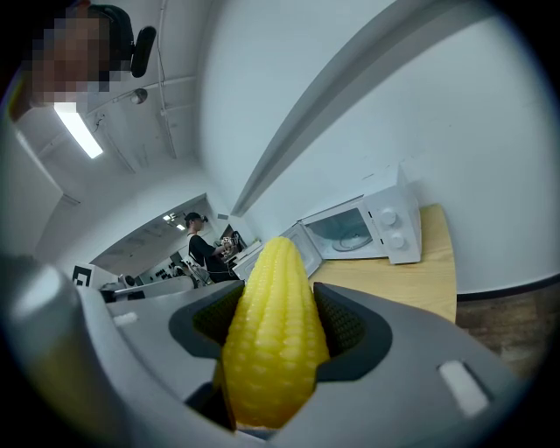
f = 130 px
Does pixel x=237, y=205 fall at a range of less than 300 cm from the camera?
Yep
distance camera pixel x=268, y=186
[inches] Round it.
Its depth is about 55 in.
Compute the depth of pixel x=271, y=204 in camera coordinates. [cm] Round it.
Approximately 151 cm.
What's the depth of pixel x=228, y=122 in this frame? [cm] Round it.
Roughly 104 cm.
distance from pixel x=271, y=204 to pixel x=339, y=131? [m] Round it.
It comes to 1.04 m.
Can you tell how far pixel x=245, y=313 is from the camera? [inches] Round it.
Around 3 in.
